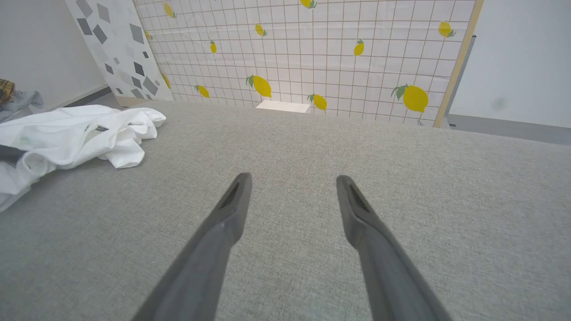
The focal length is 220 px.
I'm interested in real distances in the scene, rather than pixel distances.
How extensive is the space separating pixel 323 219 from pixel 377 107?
0.732 meters

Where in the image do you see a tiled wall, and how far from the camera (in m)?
(312,44), 0.770 m

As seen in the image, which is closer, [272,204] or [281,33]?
[272,204]

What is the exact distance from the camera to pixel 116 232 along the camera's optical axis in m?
0.202

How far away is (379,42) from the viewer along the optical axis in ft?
2.246

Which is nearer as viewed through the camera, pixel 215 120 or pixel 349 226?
pixel 349 226

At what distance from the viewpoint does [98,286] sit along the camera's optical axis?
0.540 ft

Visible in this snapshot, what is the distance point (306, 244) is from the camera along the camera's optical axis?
17.6cm

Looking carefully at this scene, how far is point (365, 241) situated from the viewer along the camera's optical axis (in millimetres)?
78

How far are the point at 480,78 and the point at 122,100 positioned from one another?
189.9 centimetres

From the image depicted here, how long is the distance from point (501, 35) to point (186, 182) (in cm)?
102.6

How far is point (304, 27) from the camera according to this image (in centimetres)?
74.6

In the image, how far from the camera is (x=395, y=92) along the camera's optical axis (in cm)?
75.3

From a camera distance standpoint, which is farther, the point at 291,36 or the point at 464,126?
the point at 464,126

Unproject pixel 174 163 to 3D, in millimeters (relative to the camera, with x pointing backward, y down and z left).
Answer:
(-278, 6, 141)

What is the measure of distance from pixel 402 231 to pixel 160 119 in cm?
37.2

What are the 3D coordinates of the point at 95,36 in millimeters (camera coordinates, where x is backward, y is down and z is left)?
(-1144, -668, 1036)

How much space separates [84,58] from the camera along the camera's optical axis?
5.054 ft
